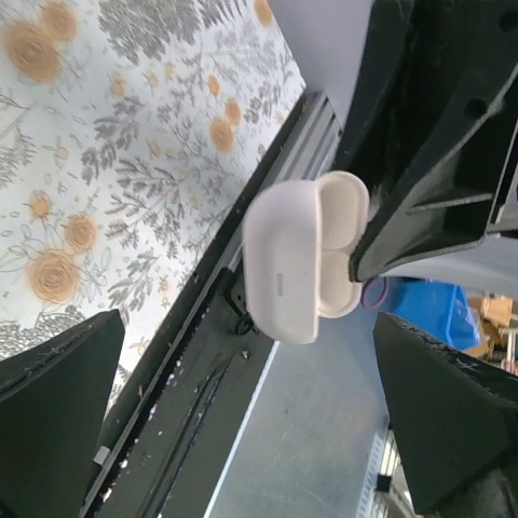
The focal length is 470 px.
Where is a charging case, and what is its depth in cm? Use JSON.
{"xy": [305, 218], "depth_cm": 15.6}
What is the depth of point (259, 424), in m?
0.54
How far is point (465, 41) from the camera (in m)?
0.19
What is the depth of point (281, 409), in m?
0.57
